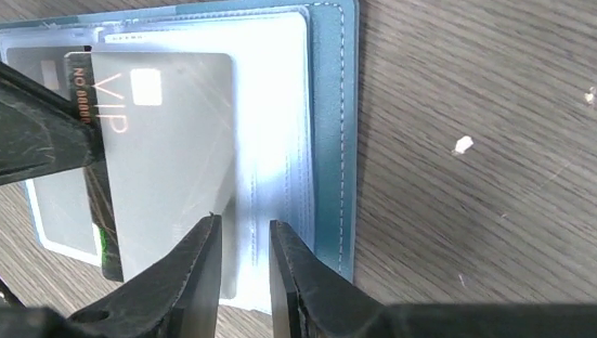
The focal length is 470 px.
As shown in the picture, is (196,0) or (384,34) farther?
(196,0)

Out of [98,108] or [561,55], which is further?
[98,108]

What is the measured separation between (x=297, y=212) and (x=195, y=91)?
5.0 centimetres

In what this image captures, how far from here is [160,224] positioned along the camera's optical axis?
0.539ft

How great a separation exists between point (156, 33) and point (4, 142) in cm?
5.9

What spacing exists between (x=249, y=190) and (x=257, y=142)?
0.016 meters

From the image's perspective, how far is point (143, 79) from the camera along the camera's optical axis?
15.2 centimetres

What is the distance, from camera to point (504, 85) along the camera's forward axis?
12.2 cm

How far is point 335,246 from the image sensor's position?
146 mm

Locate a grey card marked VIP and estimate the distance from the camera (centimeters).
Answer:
(173, 165), 15.5 centimeters

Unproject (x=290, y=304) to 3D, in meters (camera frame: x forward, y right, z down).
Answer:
(0.085, -0.002, 0.025)

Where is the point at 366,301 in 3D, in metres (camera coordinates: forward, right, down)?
(0.084, 0.012, 0.024)

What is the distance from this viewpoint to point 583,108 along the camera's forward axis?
116mm

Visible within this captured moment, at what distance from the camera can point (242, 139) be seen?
14.4 cm

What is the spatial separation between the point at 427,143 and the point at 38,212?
16.8cm

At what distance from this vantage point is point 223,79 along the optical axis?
14.2cm

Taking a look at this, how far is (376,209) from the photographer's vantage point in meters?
0.142
